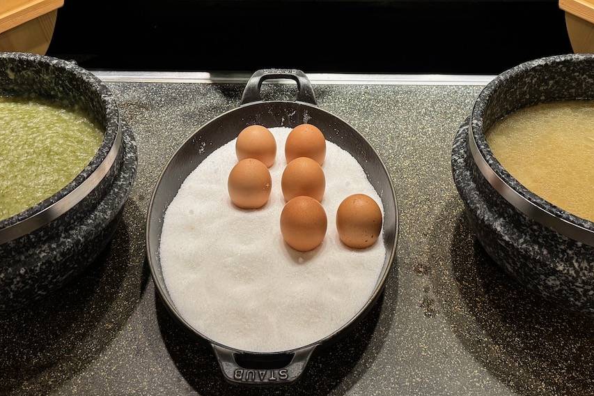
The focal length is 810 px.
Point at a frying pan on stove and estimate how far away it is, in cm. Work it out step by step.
Position in the image: (218, 138)
Edges: (255, 383), (277, 69)
Size in pixels = √((277 - 255)² + (383 - 69)²) = 315 px
Actual size ≈ 31.6 cm
Distance = focal length · actual size / size in pixels = 810 · 31.6 / 315 = 81.3 cm
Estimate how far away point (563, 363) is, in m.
0.715
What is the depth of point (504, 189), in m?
0.670
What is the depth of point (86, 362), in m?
0.718
